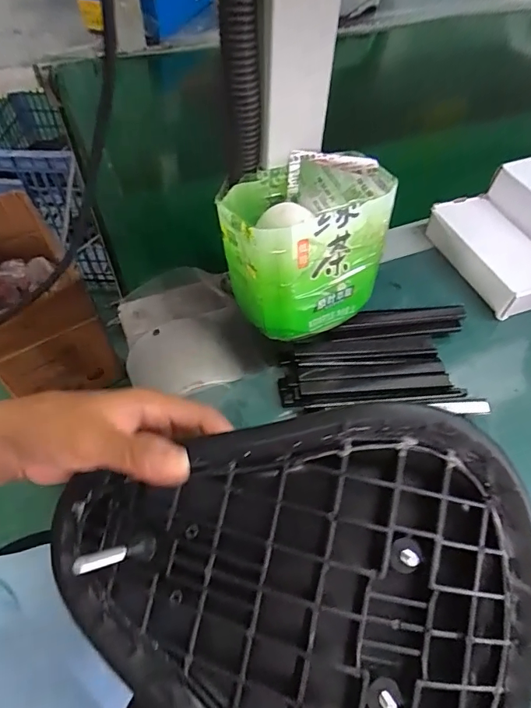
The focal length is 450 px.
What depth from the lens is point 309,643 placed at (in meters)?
0.199

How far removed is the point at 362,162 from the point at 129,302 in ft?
0.738

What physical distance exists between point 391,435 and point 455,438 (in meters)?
0.029

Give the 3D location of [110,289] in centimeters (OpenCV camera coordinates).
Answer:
(-52.3, -21.9, 151.9)

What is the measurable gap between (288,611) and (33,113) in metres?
2.493

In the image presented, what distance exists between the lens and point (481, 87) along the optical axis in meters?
1.491

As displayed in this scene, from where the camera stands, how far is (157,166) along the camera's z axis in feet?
3.339

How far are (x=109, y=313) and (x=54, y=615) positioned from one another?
3.742ft

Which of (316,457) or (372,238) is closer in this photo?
(316,457)

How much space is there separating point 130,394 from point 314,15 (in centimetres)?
23.4

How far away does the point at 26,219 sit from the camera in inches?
46.09

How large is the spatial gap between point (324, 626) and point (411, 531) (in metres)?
0.066

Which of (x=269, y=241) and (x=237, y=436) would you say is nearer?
(x=237, y=436)

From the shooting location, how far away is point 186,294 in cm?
40.9

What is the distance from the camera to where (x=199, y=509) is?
0.756 feet

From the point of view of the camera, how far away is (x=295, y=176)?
308 mm

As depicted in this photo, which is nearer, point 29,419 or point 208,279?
point 29,419

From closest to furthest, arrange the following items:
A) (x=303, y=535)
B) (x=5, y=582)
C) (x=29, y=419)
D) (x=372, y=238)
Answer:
(x=303, y=535), (x=29, y=419), (x=372, y=238), (x=5, y=582)

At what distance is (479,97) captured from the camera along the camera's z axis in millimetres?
1520

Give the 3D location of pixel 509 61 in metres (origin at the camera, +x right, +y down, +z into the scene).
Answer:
(0.777, -0.930, 1.436)

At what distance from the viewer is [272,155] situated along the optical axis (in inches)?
11.81

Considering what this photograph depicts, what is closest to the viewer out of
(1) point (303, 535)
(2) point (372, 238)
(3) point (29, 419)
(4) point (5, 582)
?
(1) point (303, 535)

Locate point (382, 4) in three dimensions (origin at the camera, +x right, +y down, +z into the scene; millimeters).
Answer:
(237, -707, 912)
